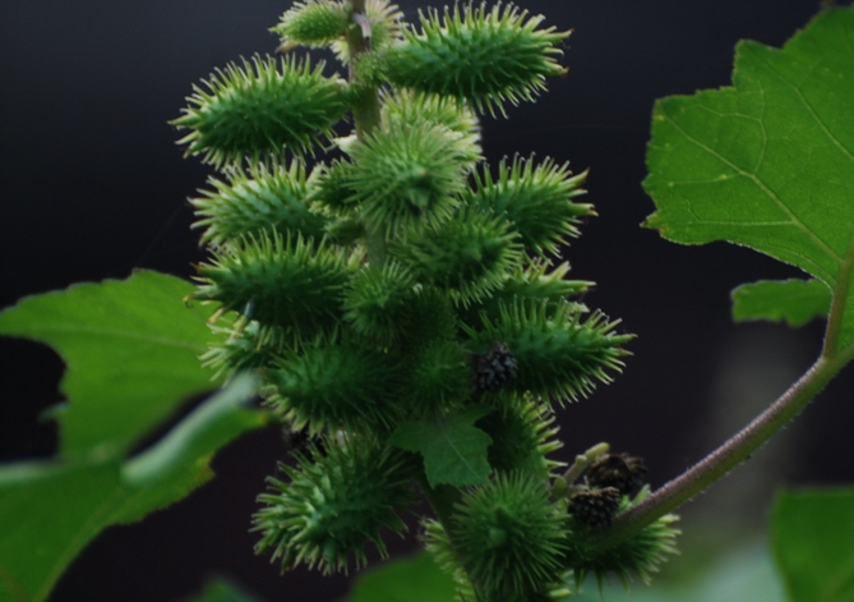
How far should the jaws open to grab the plant stem @ [726, 453]? Reply in plain English.
=> Close to 0.3 centimeters.
Could a parallel gripper set to 3 centimeters close around the green spiny bur @ [261, 110]?
=> yes
Judging by the image, how wide do you think the leaf @ [448, 446] is? Reply in plain English.
=> Best guess: 1.1 centimeters.
Before I go further, how long is the green spiny bur @ [261, 110]? Reply in plain English.
=> Best guess, 2.2 centimeters.
